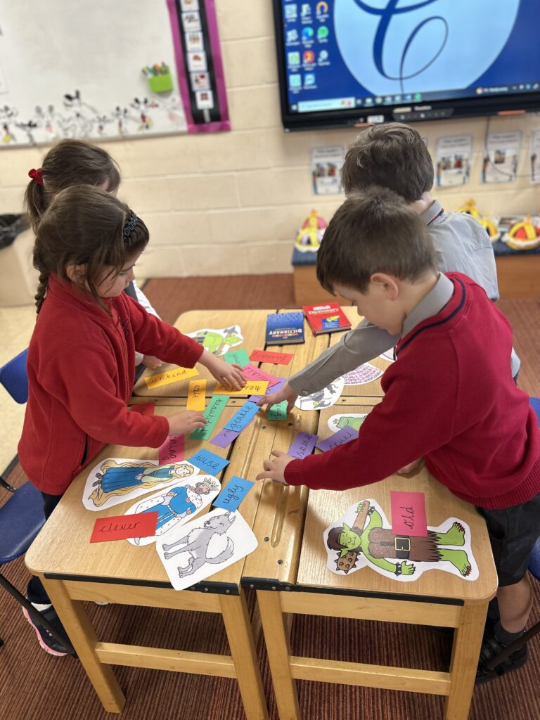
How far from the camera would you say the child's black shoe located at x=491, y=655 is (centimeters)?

Roughly 169 centimeters from the viewpoint.

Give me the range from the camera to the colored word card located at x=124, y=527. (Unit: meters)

Somewhere near 1.44 meters.

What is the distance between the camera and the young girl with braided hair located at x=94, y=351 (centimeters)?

Depth: 149 centimeters.

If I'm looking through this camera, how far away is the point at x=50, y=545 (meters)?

Depth: 1.42 meters.

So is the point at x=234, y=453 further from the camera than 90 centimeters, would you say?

yep

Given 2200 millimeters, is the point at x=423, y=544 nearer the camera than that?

yep

